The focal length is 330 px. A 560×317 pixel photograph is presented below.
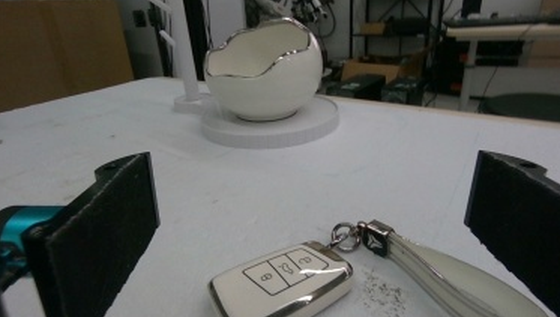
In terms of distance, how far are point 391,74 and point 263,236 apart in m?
2.439

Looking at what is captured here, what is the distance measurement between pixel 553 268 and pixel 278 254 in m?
0.121

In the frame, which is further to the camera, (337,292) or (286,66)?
(286,66)

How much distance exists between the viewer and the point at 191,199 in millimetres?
256

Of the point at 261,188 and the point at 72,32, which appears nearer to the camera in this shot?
the point at 261,188

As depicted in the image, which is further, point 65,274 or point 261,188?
point 261,188

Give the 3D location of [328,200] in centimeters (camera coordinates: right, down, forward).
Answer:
(3.5, 3.1, 24.1)

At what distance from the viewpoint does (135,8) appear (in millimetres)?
2335

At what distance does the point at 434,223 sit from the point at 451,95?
278.1 centimetres

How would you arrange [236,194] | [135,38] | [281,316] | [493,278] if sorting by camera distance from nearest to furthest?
[281,316] < [493,278] < [236,194] < [135,38]

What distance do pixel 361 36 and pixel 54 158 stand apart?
10.211 feet

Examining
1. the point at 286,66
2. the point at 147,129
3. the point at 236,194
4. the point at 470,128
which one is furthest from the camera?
the point at 147,129

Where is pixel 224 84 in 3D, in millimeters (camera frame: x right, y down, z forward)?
(-58, -77, 337)

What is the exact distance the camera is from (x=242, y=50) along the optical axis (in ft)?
1.345

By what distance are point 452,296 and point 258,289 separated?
91 mm

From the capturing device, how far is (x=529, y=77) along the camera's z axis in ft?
5.058

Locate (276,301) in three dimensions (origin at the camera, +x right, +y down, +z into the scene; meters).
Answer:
(-0.001, 0.063, 0.146)

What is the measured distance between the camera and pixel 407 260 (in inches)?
6.89

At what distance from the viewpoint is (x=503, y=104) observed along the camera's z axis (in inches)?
38.81

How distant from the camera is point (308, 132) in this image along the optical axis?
1.114ft

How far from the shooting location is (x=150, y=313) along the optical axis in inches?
6.39

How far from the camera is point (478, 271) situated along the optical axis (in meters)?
0.166

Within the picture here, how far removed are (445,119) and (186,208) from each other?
0.981 ft
